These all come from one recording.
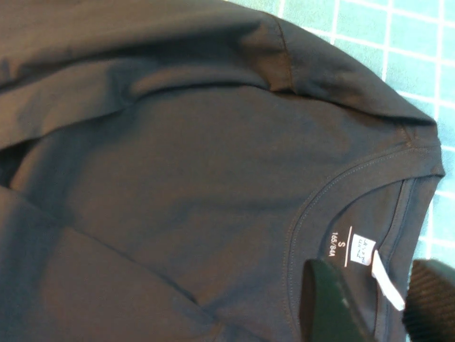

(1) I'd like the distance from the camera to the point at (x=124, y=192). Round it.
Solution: 13in
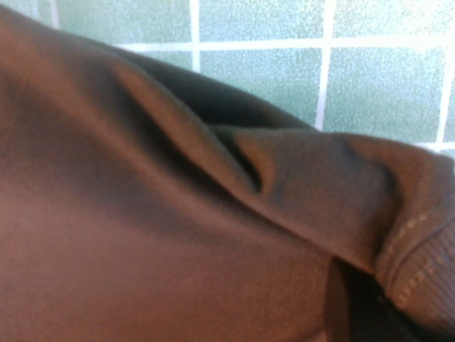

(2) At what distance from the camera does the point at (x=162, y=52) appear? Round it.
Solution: 6in
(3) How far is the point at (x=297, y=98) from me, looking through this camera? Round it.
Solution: 6in
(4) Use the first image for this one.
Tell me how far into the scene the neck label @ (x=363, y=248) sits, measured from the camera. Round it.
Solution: 13in
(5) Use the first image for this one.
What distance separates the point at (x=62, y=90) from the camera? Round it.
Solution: 13in
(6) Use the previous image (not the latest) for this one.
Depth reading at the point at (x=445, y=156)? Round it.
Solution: 14in
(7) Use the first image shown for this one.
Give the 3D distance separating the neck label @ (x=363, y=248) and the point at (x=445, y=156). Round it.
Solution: 4in
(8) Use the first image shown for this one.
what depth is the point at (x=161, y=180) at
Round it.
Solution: 13in
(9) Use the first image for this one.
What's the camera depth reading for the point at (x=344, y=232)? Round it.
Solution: 13in
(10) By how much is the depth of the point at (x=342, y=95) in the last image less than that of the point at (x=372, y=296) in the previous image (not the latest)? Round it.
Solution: 6in
